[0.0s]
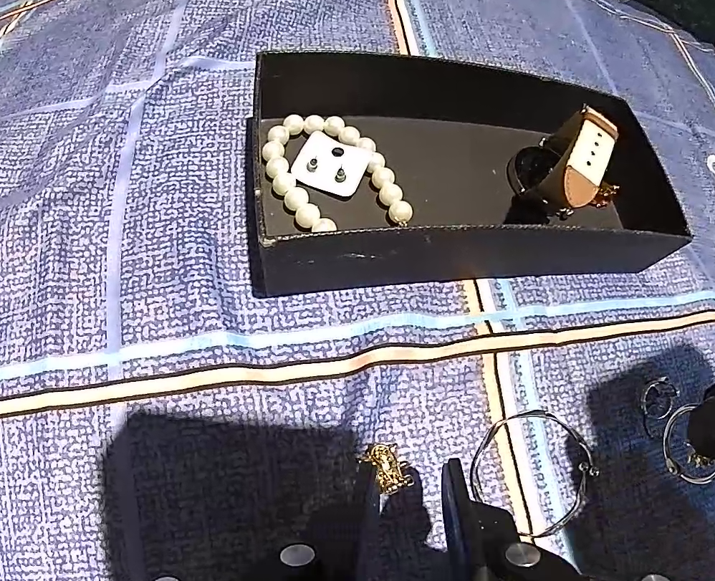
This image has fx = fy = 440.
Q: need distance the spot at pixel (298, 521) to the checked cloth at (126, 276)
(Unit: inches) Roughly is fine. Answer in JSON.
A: {"value_in": 4}
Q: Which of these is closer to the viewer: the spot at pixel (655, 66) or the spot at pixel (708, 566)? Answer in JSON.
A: {"value": "spot at pixel (708, 566)"}
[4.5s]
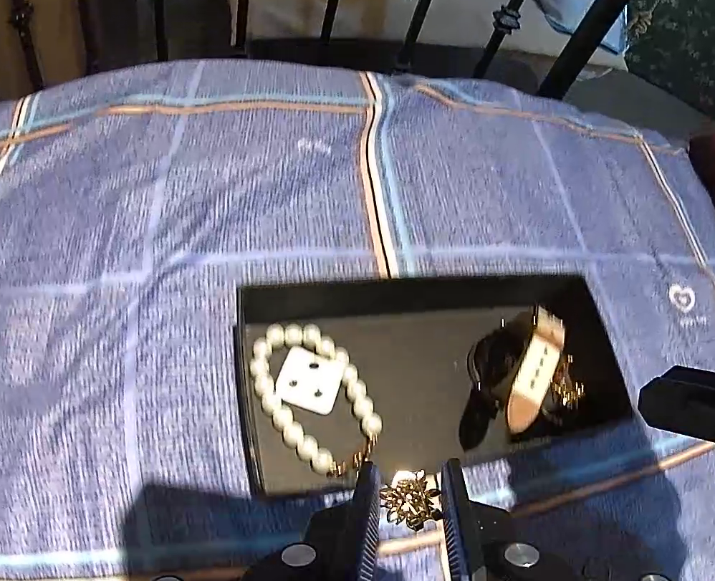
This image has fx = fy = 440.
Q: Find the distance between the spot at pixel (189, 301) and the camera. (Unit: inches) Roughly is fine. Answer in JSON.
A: {"value_in": 9}
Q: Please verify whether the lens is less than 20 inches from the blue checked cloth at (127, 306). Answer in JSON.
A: {"value": true}
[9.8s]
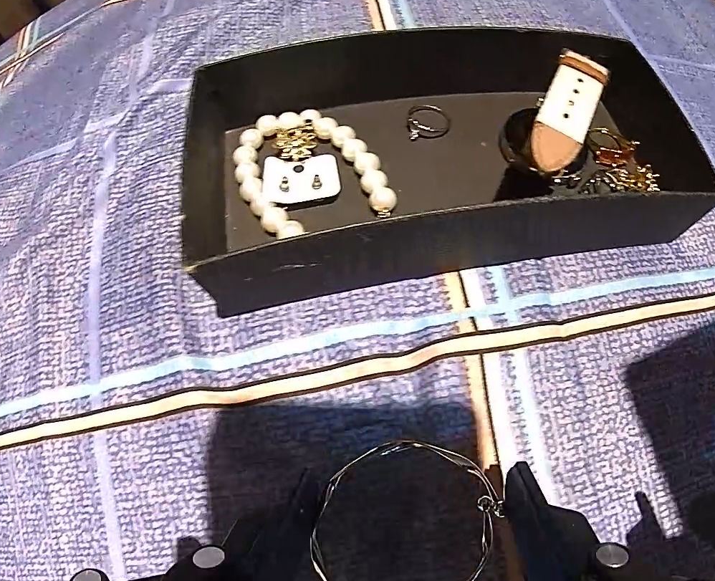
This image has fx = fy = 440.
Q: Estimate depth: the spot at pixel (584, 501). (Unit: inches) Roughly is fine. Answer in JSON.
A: {"value_in": 5}
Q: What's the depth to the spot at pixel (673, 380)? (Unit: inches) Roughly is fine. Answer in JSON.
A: {"value_in": 5}
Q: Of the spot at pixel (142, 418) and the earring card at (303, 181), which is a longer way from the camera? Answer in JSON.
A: {"value": "earring card at (303, 181)"}
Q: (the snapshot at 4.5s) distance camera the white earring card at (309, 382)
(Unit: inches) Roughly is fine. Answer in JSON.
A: {"value_in": 8}
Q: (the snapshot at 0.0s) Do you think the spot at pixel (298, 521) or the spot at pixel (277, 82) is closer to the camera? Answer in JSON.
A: {"value": "spot at pixel (298, 521)"}
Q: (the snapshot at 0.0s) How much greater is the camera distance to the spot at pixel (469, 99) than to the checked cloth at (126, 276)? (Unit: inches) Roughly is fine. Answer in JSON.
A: {"value_in": 2}
